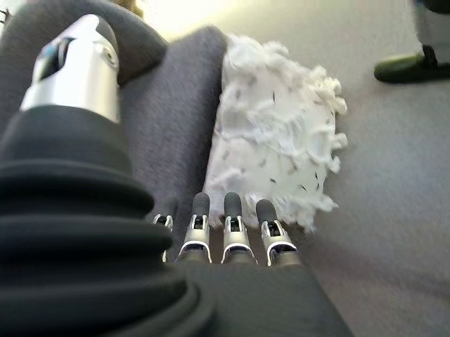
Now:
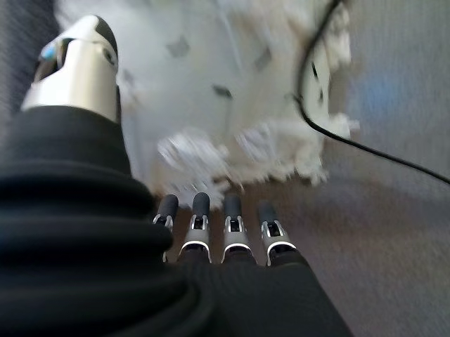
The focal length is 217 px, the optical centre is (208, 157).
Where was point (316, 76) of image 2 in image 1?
[317, 176]
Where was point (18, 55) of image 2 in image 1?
[190, 133]
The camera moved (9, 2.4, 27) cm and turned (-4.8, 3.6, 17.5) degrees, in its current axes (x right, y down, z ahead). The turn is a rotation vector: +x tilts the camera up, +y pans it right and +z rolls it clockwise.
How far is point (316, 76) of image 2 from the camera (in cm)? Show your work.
Same point in image 1: (317, 176)
Lens distortion: small
Without the rotation = (317, 176) rotated by (4.8, -3.6, -17.5) degrees = (299, 127)
Disparity in y = 127 - 76 = 51 px
Pixels from centre = 127 - 157 = -30 px
Depth = (focal length * move down - pixels from centre * move ahead) / disparity = (217 * 2.4 - (-30) * 27) / 51 = (520.8 - (-810)) / 51 = 1330.8 / 51 = 26.1 cm
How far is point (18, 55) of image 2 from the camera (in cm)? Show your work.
Same point in image 1: (190, 133)
Lens distortion: too large to triangulate
Depth by eye: about 21.7 cm
